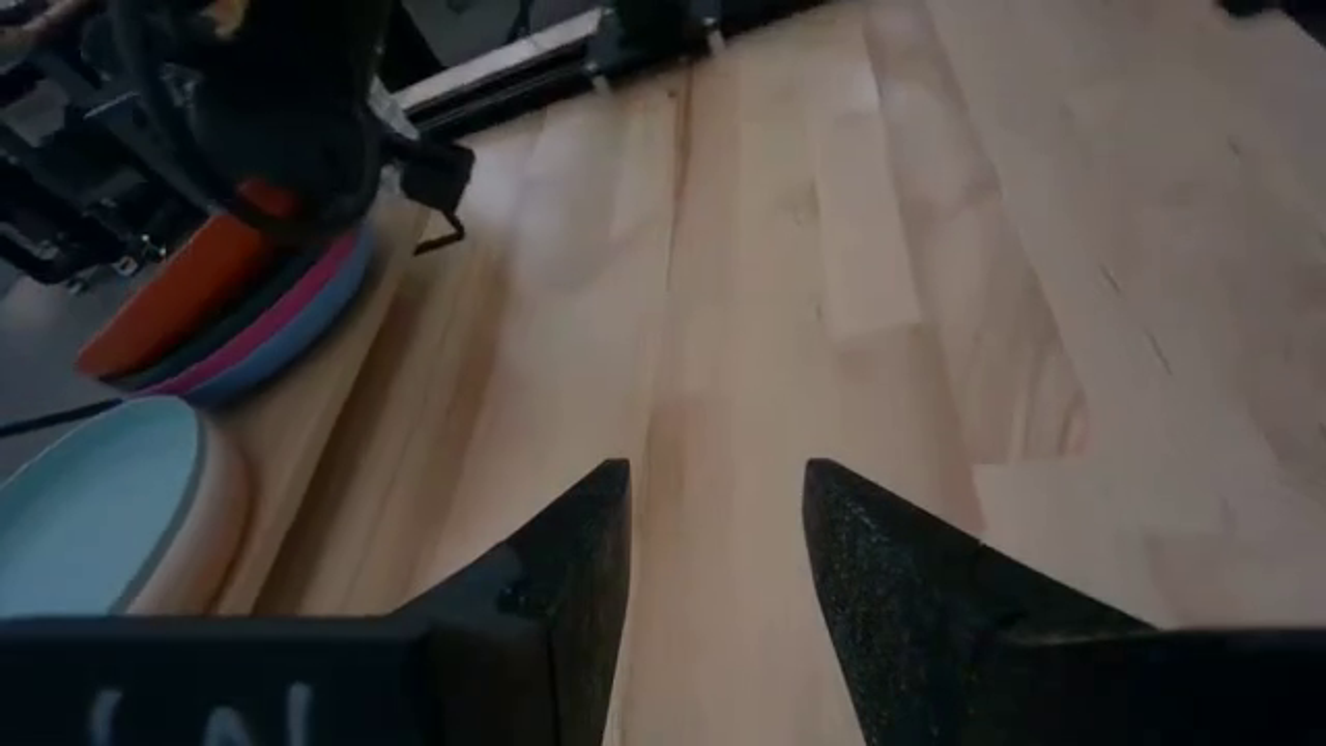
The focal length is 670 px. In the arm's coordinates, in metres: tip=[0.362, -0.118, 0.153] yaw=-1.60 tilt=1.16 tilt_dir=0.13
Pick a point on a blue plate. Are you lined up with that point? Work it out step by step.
Blue plate: pixel (98, 496)
Where the gripper would land if lowered straight down: below the picture
Offset right in the picture: about -0.382 m
Offset up in the picture: about 0.150 m
Picture right, in the arm's axes = (cos(yaw), sin(yaw)) = (cos(-1.60), sin(-1.60)) = (-0.029, -1.000)
Picture up, in the arm's axes = (-sin(yaw), cos(yaw)) = (1.000, -0.029)
Move = offset right * picture right + offset up * picture up = -0.382 * (-0.029, -1.000) + 0.150 * (1.000, -0.029) = (0.161, 0.378) m
Goal = tip + move = (0.362, -0.118) + (0.161, 0.378) = (0.523, 0.260) m
Distance to move = sqrt(0.161^2 + 0.378^2) = 0.411 m
Lined up (within 0.02 m)? 0.411 >= 0.02, so no
